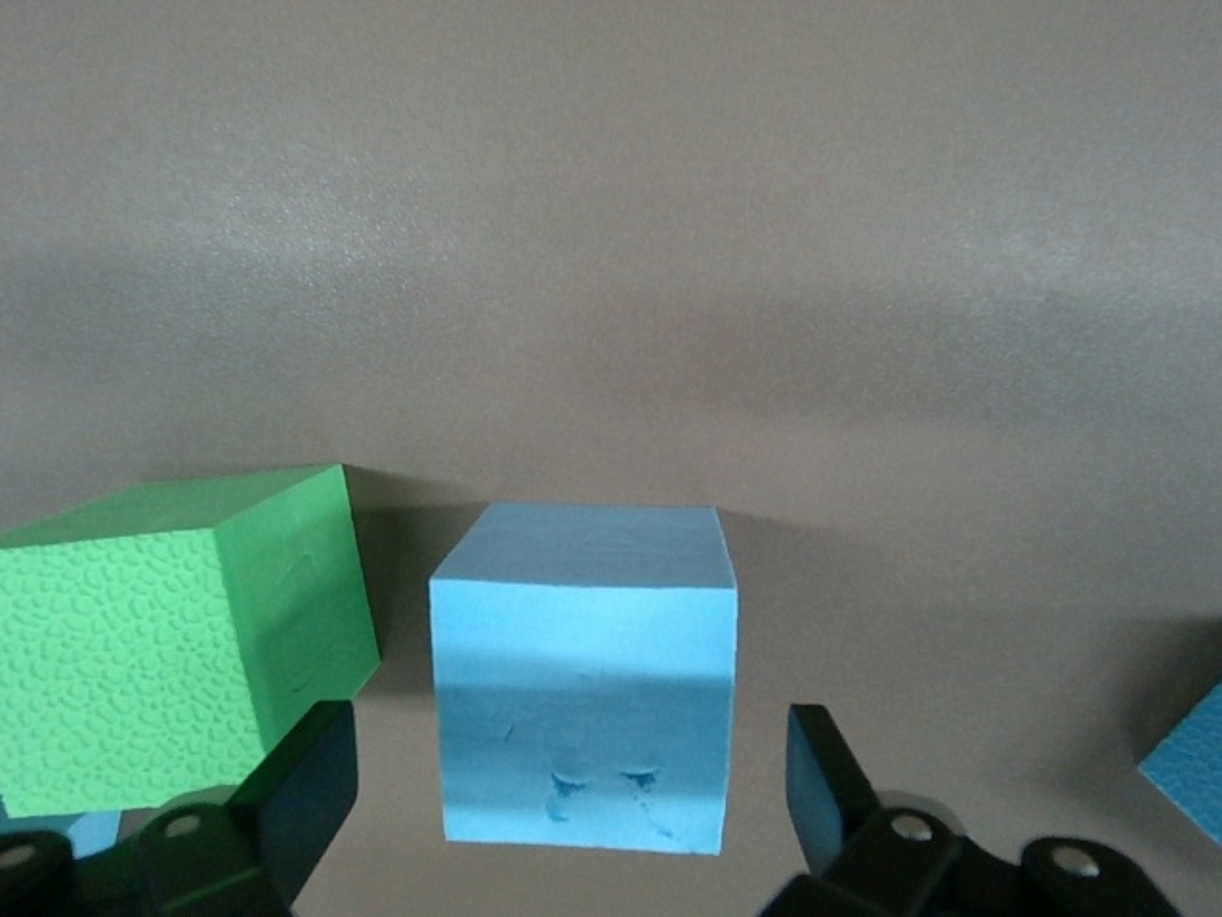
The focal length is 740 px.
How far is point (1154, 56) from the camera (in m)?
0.172
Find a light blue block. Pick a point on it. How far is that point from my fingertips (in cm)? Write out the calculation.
Where the fingertips would meet: pixel (570, 746), depth ≈ 16.4 cm
Light blue block: pixel (583, 669), depth ≈ 14.7 cm
Forward = object depth - fingertip depth = 14.7 - 16.4 = -1.7 cm
Right of the fingertips ≈ 0.4 cm
Down from the fingertips ≈ -2.2 cm
Total distance = √(forward² + right² + down²) = √((-1.7)² + 0.4² + (-2.2)²) = 2.8 cm
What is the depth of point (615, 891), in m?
0.229
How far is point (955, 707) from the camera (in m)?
0.210
